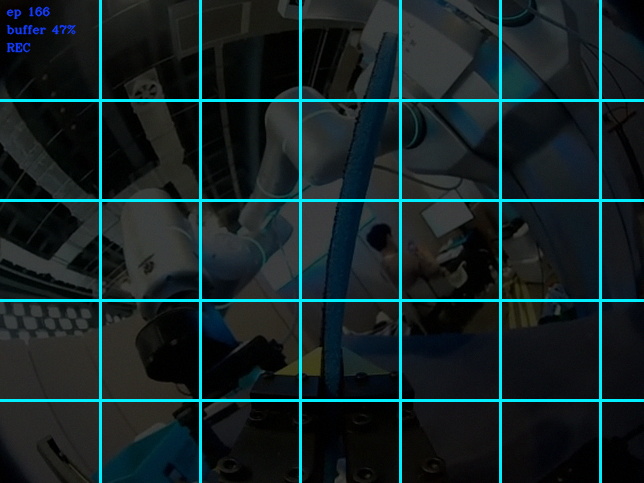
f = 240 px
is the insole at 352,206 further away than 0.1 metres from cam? no
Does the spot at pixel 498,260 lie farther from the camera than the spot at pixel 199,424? yes
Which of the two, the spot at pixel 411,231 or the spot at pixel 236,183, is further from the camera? the spot at pixel 236,183
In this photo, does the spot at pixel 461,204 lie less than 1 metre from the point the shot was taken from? no
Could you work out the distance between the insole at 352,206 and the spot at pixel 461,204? approx. 2.43 metres
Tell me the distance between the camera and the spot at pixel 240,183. approx. 5.97 metres
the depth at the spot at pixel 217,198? approx. 5.95 metres
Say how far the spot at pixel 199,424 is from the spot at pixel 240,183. approx. 6.39 metres
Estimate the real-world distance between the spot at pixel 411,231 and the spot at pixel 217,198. approx. 5.21 metres
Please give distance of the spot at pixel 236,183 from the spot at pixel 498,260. approx. 5.89 metres
